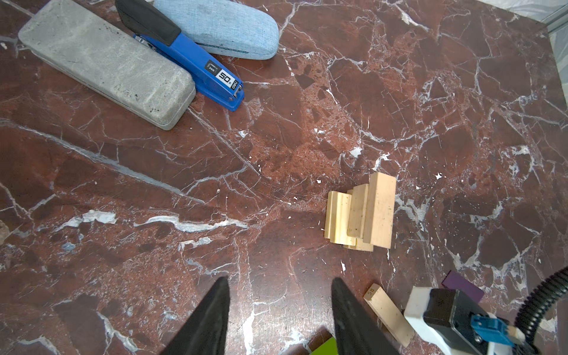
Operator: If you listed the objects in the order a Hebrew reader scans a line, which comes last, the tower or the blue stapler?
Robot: the blue stapler
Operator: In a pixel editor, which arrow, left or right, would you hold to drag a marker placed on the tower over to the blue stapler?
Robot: left
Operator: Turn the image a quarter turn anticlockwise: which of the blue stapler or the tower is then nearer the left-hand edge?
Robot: the blue stapler
